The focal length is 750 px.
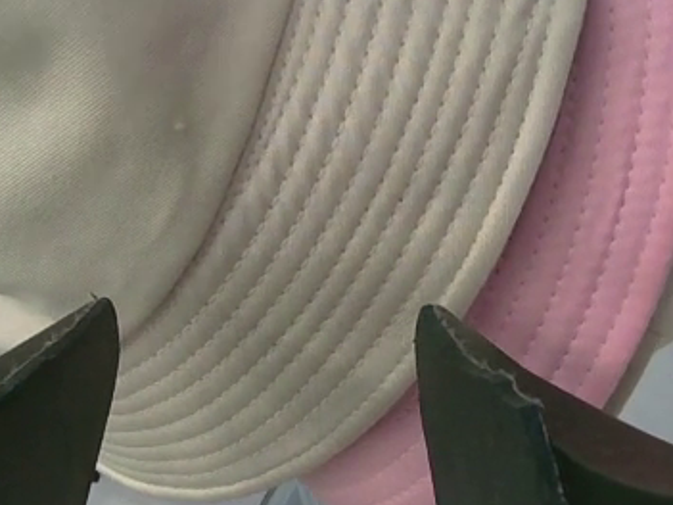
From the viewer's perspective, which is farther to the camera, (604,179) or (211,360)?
(211,360)

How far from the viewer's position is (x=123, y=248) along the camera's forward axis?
0.161 m

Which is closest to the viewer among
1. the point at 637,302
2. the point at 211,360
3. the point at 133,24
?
the point at 133,24

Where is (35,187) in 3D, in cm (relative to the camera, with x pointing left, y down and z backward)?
(6.3, -1.4, -15.3)

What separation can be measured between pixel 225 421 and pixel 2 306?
0.064m

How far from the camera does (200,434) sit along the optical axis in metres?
0.198

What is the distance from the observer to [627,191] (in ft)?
0.523

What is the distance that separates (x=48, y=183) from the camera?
0.500ft

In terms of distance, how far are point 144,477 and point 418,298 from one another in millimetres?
98

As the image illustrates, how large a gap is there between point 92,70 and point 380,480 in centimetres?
13.0

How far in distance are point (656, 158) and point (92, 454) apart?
0.123m

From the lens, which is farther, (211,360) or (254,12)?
(211,360)

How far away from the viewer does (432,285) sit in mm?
169

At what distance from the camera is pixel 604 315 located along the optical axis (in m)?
0.166

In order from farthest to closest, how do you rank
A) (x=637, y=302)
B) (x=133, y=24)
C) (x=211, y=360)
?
(x=211, y=360)
(x=637, y=302)
(x=133, y=24)

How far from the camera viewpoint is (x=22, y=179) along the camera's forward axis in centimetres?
15.2

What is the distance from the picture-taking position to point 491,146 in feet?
0.524

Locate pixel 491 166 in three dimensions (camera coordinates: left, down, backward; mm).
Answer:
(-33, -18, -160)

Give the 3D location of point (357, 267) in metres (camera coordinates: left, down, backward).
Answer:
(-0.005, 0.003, -0.170)

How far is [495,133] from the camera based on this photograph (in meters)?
0.159

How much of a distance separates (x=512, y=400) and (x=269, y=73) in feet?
0.291

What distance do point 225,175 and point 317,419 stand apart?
7.0cm
